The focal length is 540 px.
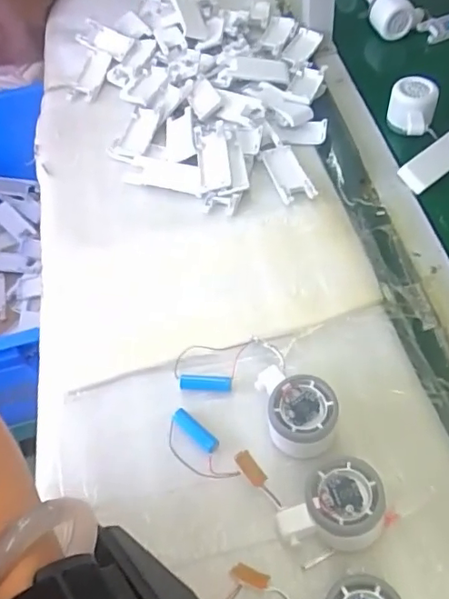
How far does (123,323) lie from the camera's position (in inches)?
22.00

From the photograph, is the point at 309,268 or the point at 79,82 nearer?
the point at 309,268

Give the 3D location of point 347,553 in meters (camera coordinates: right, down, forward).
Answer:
(0.098, 0.201, 0.428)

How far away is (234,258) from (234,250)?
13 mm

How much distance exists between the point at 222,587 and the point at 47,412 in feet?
0.740

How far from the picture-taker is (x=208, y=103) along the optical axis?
2.460 ft

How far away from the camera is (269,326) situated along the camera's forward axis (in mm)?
549

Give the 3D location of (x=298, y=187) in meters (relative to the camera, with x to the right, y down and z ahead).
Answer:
(0.091, -0.137, 0.657)

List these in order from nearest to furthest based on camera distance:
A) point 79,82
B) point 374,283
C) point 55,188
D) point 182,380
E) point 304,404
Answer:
1. point 304,404
2. point 182,380
3. point 374,283
4. point 55,188
5. point 79,82

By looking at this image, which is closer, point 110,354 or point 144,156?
point 110,354

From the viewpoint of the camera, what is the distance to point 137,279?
0.591m

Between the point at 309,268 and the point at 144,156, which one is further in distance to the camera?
the point at 144,156

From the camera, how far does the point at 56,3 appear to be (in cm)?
95.4

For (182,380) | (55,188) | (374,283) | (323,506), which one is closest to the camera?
(323,506)

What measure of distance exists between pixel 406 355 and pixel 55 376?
0.343 metres

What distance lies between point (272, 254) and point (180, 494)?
268 millimetres

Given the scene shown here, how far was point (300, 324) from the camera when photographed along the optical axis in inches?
21.57

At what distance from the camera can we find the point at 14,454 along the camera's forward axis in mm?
294

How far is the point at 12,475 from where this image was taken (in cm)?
28.4

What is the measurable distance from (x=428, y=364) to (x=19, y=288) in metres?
0.696

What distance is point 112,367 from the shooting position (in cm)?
53.1

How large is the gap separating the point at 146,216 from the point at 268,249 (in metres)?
0.156

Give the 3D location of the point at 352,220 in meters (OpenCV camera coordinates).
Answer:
(0.151, -0.093, 0.635)
